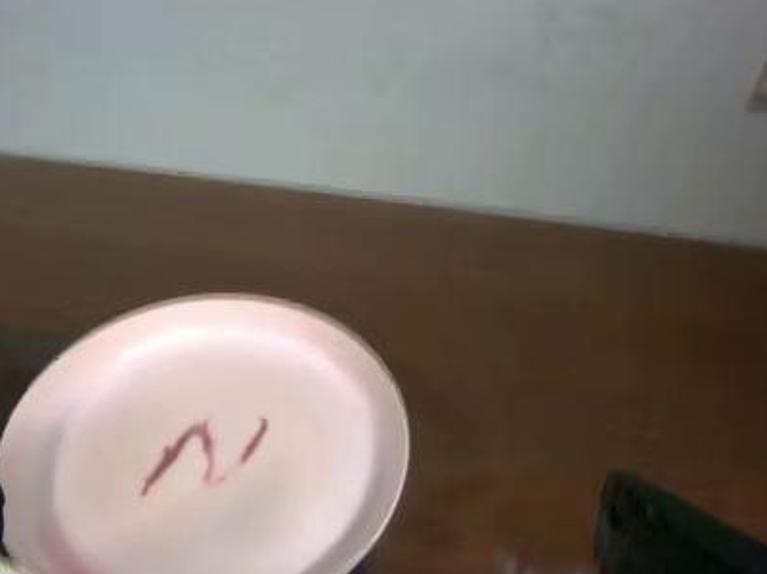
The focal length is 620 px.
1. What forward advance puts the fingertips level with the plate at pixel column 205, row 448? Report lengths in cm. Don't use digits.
seventeen centimetres
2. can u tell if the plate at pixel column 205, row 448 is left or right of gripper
left
